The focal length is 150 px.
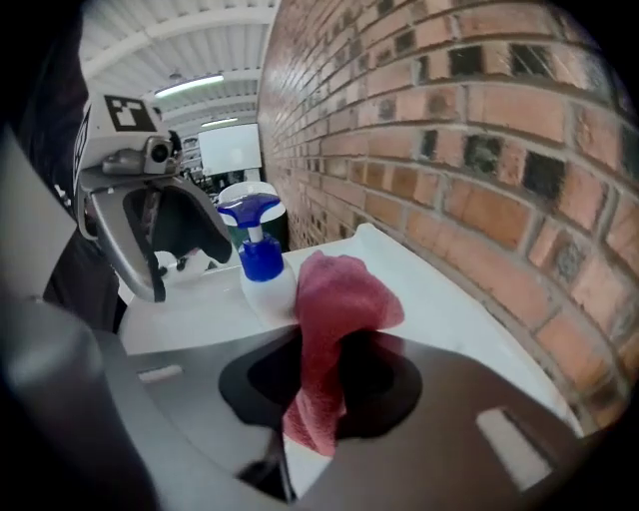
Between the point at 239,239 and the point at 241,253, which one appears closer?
the point at 241,253

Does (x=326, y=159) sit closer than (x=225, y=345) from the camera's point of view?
No

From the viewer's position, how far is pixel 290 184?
995 millimetres

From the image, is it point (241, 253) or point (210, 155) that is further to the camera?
point (210, 155)

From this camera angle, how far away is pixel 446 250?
0.591 ft

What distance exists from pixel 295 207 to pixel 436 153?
0.942 m

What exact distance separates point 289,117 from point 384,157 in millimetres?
808

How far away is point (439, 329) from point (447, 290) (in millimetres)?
58

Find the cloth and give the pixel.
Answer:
(341, 294)

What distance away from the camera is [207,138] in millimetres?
2192

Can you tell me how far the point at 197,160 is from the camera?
2.425 m

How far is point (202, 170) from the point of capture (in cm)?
250.7

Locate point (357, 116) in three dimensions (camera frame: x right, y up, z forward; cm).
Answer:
(7.9, 29.7, 26.1)

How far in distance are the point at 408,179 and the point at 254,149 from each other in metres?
3.495

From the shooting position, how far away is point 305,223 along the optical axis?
2.826 ft

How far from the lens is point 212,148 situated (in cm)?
233.5

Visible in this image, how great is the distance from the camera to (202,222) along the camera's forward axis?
12.0 centimetres

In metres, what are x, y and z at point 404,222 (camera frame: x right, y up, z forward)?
(0.146, 0.051, 0.243)
